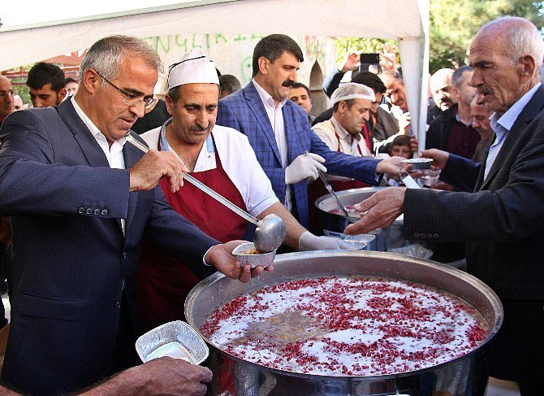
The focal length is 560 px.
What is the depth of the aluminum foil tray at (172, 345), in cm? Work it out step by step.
Edges: (135, 345), (208, 348)
Actual span: about 18.3 cm
Span in the image = sqrt((208 - 135)^2 + (348 - 345)^2) = 73 px
Distance from the camera = focal length * actual span / span in the image = 560 * 18.3 / 73 = 140.4 cm
